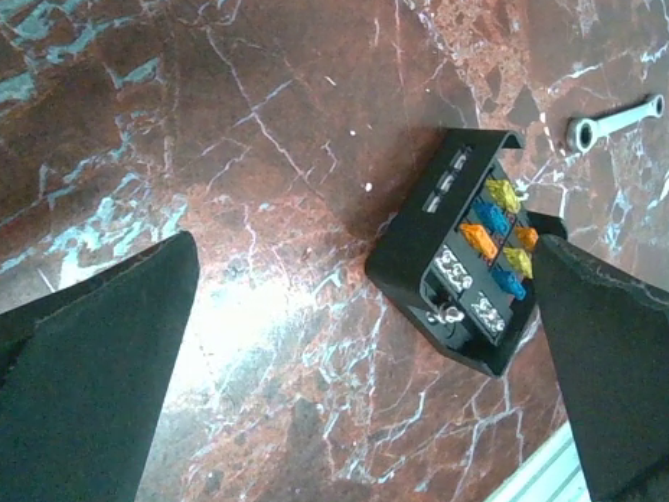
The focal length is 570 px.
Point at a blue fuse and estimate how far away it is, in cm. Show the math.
Pixel: (506, 280)
Opposite edges: (494, 267), (524, 297)
Size in the image = sqrt((524 - 494)**2 + (297 - 267)**2) = 42 px
Actual size ~ 2.1 cm
Depth = focal length * actual size / size in the image = 570 * 2.1 / 42 = 28.5 cm
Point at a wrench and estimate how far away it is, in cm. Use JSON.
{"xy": [584, 131], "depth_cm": 35.3}
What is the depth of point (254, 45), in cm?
19.6
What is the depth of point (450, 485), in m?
0.300
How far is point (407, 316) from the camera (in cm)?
25.9
